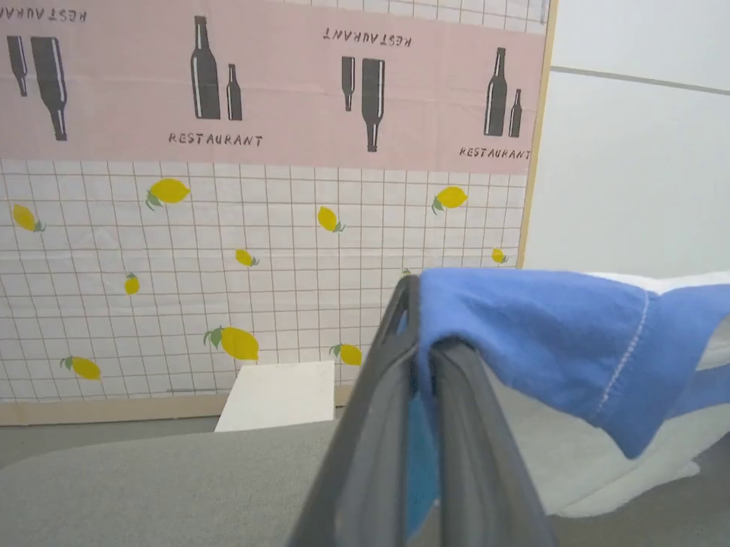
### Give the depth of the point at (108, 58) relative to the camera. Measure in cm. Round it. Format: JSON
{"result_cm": 68}

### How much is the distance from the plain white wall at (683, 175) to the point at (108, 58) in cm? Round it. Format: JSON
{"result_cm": 152}

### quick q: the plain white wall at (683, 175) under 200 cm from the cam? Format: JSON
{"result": true}

